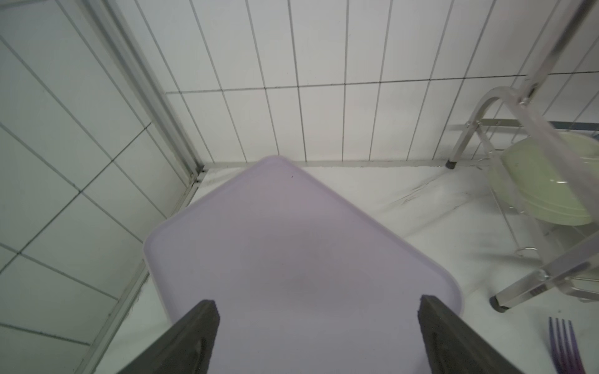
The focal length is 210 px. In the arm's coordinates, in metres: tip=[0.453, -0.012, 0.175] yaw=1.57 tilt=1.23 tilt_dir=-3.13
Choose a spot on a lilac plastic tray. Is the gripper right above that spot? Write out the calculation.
Lilac plastic tray: at (314, 282)
Spot straight below the gripper: (310, 358)
Gap right in the image ~ 0.007 m
Gap up in the image ~ 0.072 m
Image right, in the arm's axes = (cos(yaw), sin(yaw)) = (cos(1.57), sin(1.57)) = (0.001, 1.000)
Image up, in the arm's axes = (-sin(yaw), cos(yaw)) = (-1.000, 0.001)
Move = gap right * image right + gap up * image up = 0.007 * (0.001, 1.000) + 0.072 * (-1.000, 0.001) = (-0.072, 0.007) m
Goal = tip + move = (0.453, -0.012) + (-0.072, 0.007) = (0.381, -0.005) m
Length of the move = sqrt((-0.072)**2 + 0.007**2) = 0.072 m
Lined up (within 0.02 m)? 0.072 >= 0.02, so no
